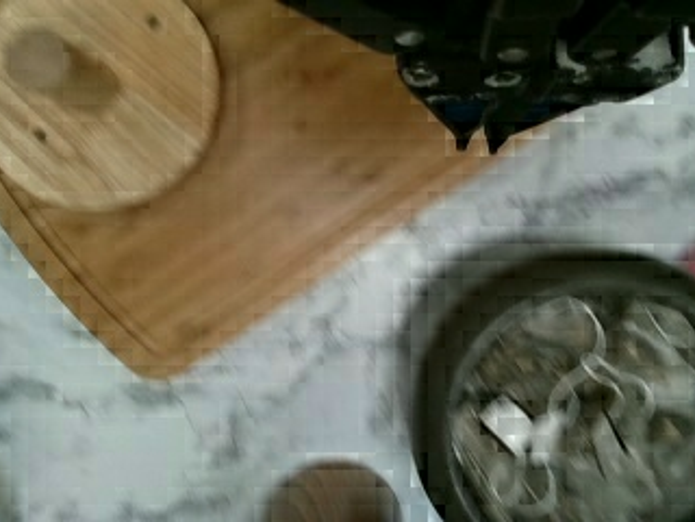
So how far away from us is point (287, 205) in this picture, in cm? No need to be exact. Its depth is about 41 centimeters.
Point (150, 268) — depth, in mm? 410 millimeters.
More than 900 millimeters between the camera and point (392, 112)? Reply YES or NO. NO
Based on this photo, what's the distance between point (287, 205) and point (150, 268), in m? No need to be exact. I get 0.09 meters.
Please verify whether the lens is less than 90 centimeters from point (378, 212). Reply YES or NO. YES
